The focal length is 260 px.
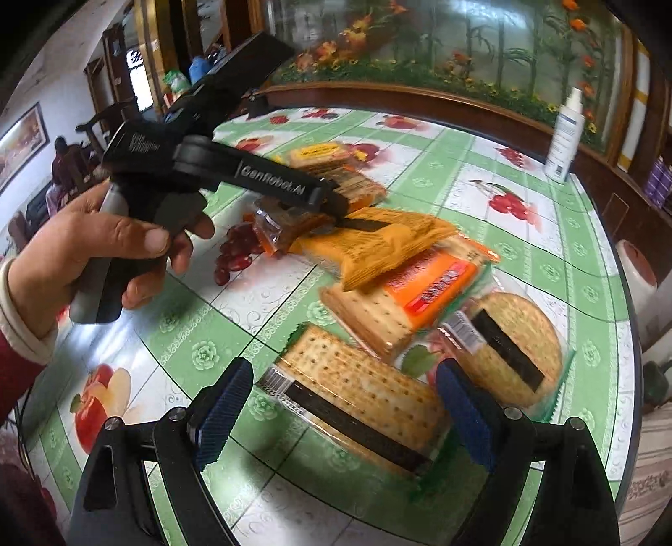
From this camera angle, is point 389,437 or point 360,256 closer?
point 389,437

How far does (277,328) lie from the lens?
15.9cm

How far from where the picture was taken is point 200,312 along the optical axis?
0.545 feet

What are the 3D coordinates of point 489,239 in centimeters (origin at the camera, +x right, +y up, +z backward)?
(13.1, 4.4, -20.1)

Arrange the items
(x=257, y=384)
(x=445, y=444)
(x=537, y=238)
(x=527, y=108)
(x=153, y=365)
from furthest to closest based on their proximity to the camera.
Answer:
(x=527, y=108), (x=537, y=238), (x=153, y=365), (x=257, y=384), (x=445, y=444)

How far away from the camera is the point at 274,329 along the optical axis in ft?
0.52

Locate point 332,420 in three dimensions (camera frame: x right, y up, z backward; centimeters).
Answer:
(-0.4, -5.8, -10.4)

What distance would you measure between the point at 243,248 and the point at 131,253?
10.9 cm

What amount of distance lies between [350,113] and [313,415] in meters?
0.55

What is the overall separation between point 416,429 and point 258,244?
0.584 feet

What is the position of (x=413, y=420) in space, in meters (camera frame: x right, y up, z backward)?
(0.032, -0.059, -0.103)

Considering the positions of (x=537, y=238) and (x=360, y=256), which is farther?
(x=537, y=238)

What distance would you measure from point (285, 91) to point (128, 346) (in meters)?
1.46

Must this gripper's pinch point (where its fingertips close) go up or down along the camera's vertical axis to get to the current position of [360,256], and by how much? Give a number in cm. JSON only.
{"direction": "up", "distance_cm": 5.3}

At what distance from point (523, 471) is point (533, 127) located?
1196 millimetres

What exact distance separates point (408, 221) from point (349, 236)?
0.124 ft

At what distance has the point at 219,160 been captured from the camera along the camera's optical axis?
0.10 m

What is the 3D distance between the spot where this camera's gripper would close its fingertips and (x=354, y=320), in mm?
23

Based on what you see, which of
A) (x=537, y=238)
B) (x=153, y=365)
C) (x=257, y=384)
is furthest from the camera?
(x=537, y=238)

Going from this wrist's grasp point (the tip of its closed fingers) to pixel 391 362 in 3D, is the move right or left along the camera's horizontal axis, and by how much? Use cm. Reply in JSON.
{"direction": "right", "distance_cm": 2.5}

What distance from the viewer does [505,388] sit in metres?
0.11

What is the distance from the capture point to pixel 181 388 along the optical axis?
13.1cm

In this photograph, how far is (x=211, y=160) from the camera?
99mm

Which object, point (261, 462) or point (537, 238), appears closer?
point (261, 462)

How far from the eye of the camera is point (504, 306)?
13.6 centimetres

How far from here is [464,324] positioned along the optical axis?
5.01 inches

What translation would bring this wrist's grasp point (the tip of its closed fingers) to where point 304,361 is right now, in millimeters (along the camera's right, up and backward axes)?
(-20, 0, 5)
